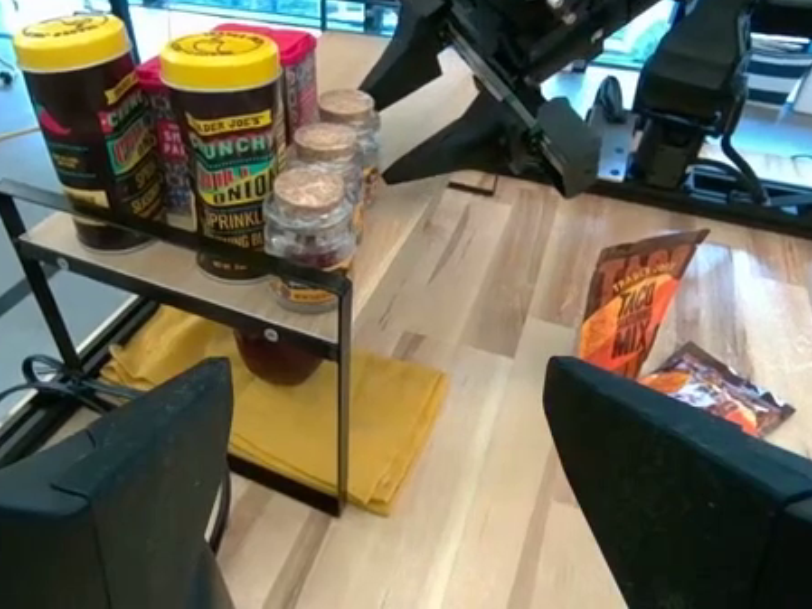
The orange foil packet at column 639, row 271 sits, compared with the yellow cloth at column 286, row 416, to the right in the photo.
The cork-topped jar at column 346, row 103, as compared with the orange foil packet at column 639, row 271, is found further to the left in the image.
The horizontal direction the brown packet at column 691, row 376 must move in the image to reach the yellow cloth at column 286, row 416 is left.
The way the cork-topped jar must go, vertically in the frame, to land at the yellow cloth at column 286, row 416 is down.
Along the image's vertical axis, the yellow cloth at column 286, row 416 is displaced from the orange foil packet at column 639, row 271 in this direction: down.
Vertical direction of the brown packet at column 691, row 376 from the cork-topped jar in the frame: down
